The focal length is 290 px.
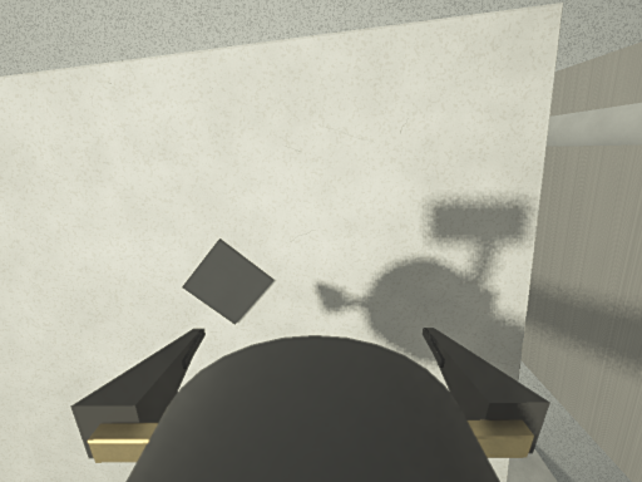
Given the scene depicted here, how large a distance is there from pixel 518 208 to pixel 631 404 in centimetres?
43.8

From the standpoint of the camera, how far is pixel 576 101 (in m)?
0.47

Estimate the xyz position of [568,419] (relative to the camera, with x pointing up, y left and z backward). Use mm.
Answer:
(-729, -1011, -1186)

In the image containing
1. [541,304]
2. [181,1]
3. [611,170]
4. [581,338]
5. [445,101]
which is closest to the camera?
[445,101]

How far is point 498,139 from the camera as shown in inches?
8.84

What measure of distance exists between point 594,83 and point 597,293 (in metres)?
0.32

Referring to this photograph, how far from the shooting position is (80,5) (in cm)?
80.0

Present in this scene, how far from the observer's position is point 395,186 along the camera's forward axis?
23.7 cm

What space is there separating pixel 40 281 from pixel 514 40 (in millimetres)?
442

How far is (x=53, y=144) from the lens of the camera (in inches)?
9.22

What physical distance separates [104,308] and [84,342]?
48 millimetres

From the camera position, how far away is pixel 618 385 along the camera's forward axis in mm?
444

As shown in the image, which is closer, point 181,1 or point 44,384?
point 44,384

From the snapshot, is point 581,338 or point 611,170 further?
point 581,338

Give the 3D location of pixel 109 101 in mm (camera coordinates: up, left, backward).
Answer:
(107, 162, -223)

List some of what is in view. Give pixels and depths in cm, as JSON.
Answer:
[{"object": "tile", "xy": [227, 281], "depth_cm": 26.1}]

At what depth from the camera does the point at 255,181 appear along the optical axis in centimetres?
23.9

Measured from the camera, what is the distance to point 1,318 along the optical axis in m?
0.28
